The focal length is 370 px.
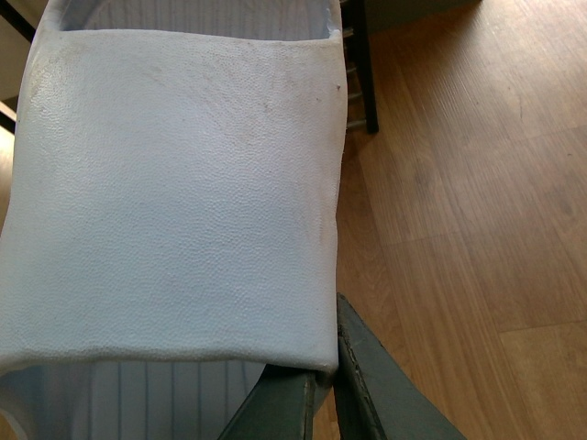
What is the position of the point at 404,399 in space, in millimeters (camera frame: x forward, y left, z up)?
(63, -19, -30)

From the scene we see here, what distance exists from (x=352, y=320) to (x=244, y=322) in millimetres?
27

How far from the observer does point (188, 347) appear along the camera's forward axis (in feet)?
0.207

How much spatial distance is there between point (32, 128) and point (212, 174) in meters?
0.044

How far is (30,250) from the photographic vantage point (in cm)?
7.0

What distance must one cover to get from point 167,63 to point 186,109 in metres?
0.014

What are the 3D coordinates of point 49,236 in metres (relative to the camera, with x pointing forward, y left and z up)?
(0.071, 0.048, -0.002)

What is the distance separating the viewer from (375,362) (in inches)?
2.76

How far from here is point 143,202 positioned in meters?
0.073

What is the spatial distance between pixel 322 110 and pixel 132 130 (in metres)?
0.045

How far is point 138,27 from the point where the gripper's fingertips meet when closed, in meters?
0.094

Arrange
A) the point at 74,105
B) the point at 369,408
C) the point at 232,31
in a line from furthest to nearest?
1. the point at 232,31
2. the point at 74,105
3. the point at 369,408

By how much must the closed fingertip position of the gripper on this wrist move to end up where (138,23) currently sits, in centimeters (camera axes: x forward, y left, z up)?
(0.3, 5.2, 8.0)

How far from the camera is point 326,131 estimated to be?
0.296 ft

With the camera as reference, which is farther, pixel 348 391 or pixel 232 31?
pixel 232 31

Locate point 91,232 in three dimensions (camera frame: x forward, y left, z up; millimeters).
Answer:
(70, 39, -2)

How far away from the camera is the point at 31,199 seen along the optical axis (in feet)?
0.248

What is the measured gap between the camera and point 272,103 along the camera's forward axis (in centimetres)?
8.6

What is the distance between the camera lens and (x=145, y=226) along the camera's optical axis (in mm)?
71

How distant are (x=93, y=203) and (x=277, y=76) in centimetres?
5.1

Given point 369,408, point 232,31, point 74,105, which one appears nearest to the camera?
point 369,408

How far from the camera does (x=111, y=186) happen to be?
0.074 m

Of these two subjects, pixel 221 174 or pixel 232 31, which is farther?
pixel 232 31
